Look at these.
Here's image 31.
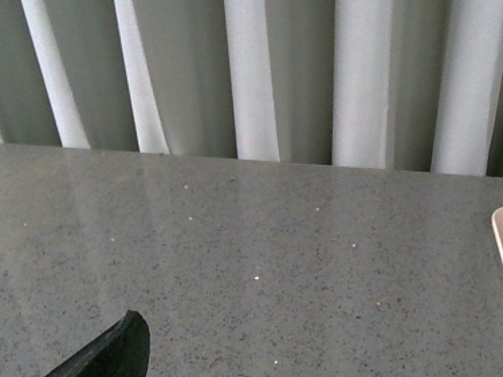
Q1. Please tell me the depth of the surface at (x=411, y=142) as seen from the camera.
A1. roughly 69.2 centimeters

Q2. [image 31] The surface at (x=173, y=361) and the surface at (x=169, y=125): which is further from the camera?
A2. the surface at (x=169, y=125)

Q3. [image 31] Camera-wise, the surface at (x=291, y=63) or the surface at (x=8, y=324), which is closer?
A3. the surface at (x=8, y=324)

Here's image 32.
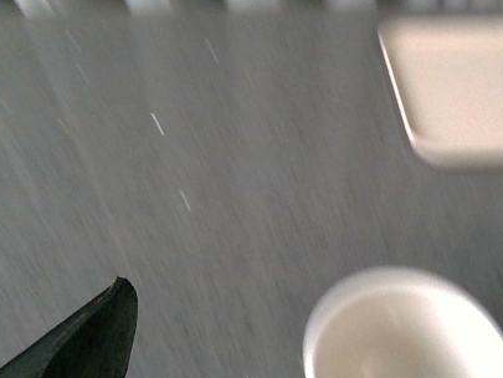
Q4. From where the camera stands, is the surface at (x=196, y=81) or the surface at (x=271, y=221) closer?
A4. the surface at (x=271, y=221)

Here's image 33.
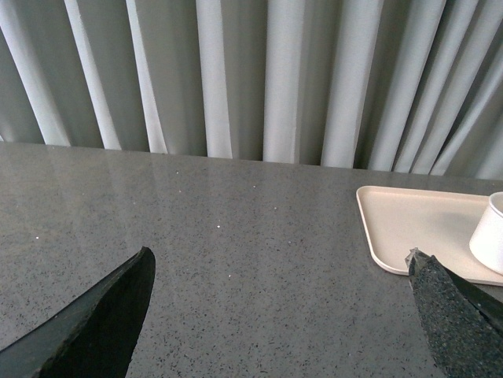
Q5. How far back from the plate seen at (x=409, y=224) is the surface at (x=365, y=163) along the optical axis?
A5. roughly 20.1 centimeters

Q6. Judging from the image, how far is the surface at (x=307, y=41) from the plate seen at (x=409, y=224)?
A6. roughly 36.3 centimeters

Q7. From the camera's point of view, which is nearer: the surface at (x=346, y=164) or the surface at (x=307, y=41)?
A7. the surface at (x=307, y=41)

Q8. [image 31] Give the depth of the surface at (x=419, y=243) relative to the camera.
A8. roughly 53.7 centimeters

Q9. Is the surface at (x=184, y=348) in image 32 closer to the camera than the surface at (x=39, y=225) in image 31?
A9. yep

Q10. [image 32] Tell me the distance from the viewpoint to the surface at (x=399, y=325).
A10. roughly 26.6 centimeters

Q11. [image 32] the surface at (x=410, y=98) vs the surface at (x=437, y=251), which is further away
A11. the surface at (x=410, y=98)

